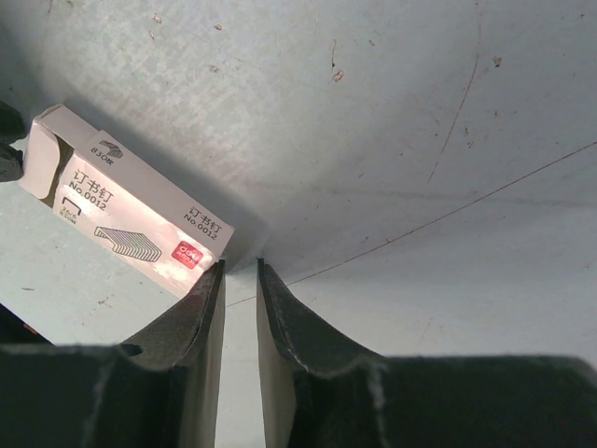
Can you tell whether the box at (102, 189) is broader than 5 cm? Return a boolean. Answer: false
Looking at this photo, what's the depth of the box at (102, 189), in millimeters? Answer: 121 mm
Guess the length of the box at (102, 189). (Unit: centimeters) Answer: 6.6 cm
